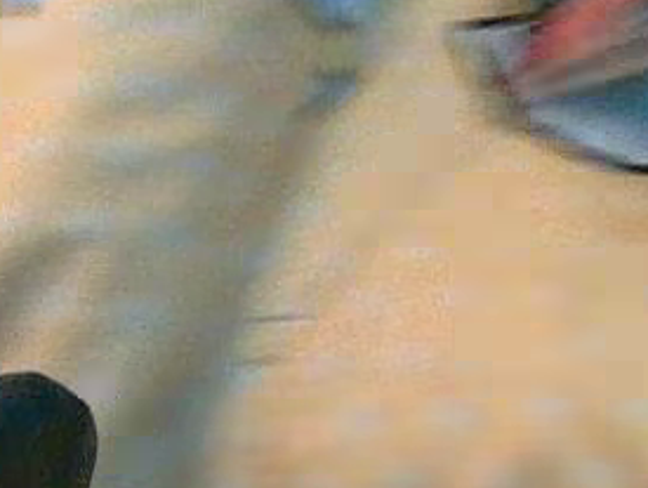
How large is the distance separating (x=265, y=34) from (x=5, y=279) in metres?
0.129

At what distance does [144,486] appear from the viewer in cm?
30.6

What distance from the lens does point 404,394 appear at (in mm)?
300

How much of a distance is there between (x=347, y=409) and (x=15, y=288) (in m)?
0.107

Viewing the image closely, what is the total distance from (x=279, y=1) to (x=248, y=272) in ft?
0.328

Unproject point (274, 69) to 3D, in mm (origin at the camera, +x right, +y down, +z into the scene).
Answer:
(-17, -60, 351)

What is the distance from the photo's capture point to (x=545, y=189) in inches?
13.43

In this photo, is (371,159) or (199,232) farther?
(371,159)

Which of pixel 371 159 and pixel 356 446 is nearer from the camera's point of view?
pixel 356 446

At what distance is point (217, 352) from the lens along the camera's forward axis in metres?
0.318

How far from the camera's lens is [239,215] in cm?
32.6

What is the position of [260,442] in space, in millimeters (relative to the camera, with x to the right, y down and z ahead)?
(-21, 65, 309)

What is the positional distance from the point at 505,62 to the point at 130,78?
0.159 m

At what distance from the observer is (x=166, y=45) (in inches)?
12.66

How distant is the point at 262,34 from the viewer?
1.137ft

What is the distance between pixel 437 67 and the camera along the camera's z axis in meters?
0.401

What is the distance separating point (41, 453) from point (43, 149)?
0.733ft

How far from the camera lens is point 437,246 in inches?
13.03

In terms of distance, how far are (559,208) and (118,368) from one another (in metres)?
0.158

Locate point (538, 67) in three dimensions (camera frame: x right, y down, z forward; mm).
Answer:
(83, -67, 384)
